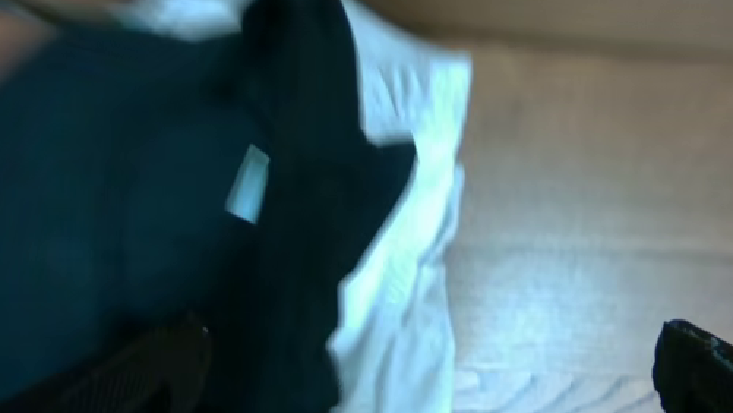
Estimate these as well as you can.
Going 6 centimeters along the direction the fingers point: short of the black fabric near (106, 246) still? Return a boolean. true
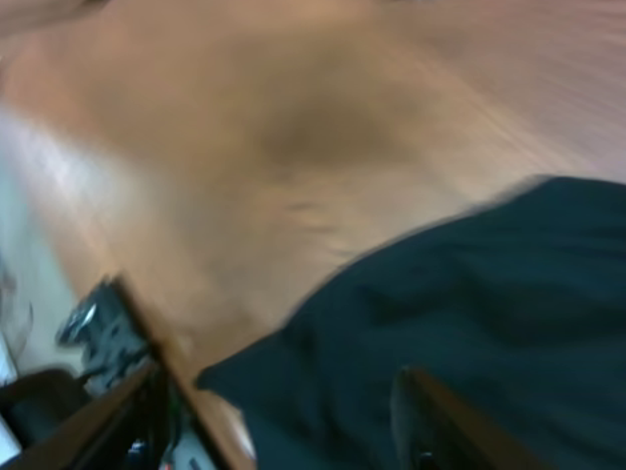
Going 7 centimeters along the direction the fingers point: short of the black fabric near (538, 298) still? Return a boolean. true
